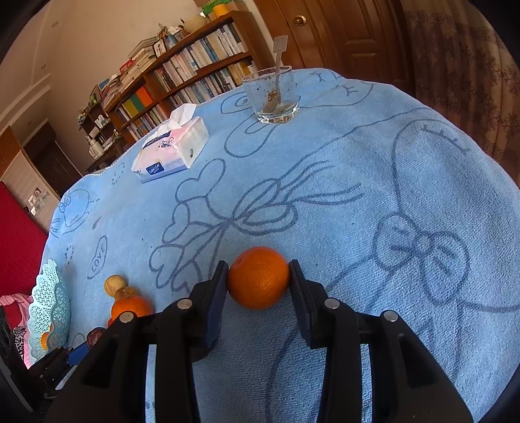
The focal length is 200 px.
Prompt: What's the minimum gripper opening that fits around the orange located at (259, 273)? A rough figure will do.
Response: 3 centimeters

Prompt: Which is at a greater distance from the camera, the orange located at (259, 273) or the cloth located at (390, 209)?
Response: the cloth

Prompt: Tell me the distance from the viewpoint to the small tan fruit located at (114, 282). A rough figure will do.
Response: 17 centimeters

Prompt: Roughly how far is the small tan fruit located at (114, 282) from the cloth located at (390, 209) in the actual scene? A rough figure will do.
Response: 27 centimeters

